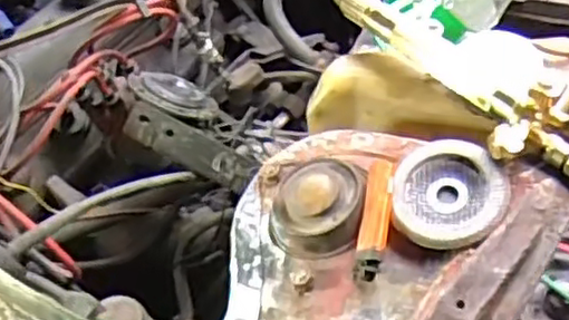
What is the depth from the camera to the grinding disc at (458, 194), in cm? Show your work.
Opposite edges: (392, 194), (511, 194)
Real size across the line of sight ≈ 8.2 cm
Size in the image = 511 − 392 = 119 px
Focal length ≈ 740 px
Distance from the camera = focal length × real size / size in the image = 740 × 8.2 / 119 = 51.0 cm
